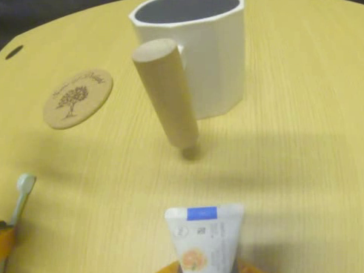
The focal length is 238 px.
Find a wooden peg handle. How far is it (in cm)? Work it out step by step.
Location: (167, 95)
Endpoints: (151, 105), (189, 92)
Size in pixels = sqrt((189 - 151)^2 + (105 - 92)^2) = 40 px
Physical size: about 1.9 cm
Distance from the camera = focal length * physical size / size in pixels = 238 * 1.9 / 40 = 11.3 cm
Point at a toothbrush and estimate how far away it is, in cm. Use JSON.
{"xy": [20, 206], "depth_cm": 16.5}
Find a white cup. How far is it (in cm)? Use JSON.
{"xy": [197, 61], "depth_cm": 12.8}
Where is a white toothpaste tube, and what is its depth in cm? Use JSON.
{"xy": [204, 246], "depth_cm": 12.7}
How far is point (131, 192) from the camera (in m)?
0.162
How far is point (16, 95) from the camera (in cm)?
23.5
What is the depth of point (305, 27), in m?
0.233
